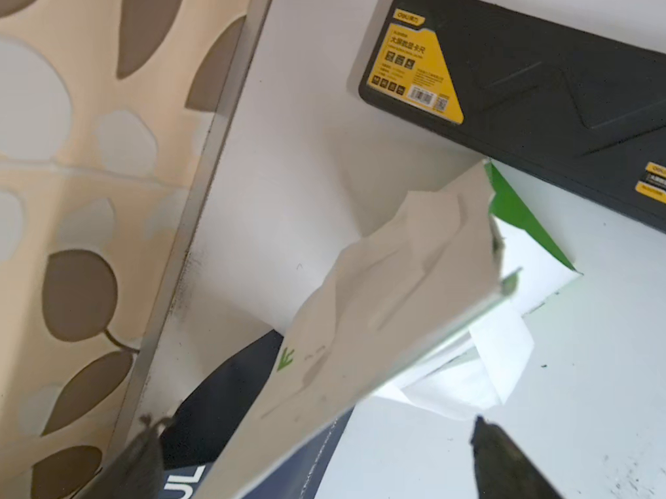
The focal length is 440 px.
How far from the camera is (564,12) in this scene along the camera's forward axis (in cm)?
30.5

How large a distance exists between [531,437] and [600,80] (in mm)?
235

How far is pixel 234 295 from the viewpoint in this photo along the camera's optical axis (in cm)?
44.0

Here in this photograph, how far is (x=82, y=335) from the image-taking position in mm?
426

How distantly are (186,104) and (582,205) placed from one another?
0.345m

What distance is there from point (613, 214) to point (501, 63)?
0.120m

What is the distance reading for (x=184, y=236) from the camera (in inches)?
18.49

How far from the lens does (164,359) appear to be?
0.487 meters

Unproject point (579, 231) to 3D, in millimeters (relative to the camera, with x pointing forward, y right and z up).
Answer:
(313, 169, 13)

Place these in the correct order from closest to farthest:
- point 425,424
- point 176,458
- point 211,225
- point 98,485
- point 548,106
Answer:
point 98,485 < point 176,458 < point 548,106 < point 425,424 < point 211,225

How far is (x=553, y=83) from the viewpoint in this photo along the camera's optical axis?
289mm

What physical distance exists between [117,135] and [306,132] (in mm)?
164

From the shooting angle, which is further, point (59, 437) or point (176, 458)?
point (59, 437)

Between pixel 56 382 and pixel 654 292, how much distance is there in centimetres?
49.8

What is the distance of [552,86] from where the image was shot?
0.949 ft

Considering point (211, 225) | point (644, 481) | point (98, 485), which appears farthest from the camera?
point (211, 225)

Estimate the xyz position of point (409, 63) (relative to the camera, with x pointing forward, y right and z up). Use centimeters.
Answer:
(32.4, 5.8, 13.2)

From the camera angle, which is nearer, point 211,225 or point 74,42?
point 74,42

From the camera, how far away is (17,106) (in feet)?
0.940

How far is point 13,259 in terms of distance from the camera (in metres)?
0.333

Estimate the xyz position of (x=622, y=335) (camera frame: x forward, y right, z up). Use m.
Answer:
(0.310, 0.192, -0.051)

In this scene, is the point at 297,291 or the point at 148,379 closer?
the point at 297,291

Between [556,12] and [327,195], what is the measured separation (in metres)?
0.215
